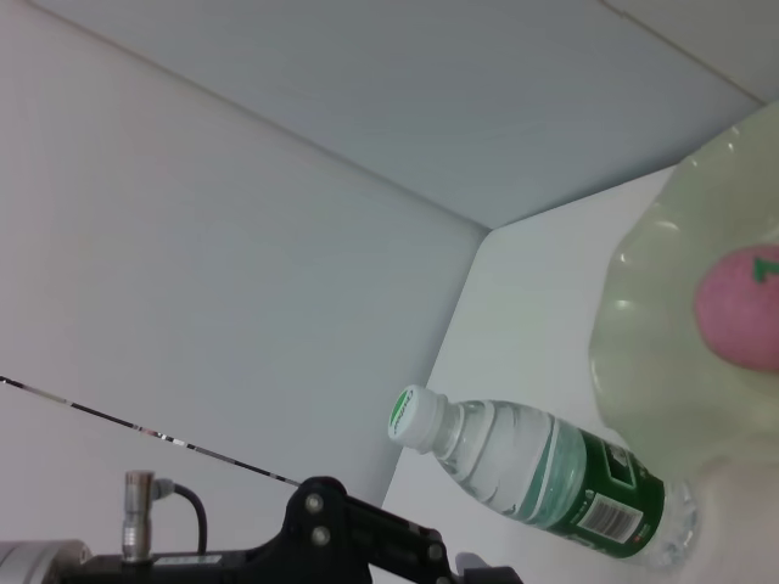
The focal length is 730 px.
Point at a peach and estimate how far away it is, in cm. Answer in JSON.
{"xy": [739, 305], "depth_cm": 37.4}
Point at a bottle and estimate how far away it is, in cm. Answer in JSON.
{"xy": [536, 472], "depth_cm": 38.0}
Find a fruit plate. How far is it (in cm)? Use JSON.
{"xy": [651, 342], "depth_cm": 46.2}
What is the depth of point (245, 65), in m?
0.70
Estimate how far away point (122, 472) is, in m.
0.76
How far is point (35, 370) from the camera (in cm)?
73.6
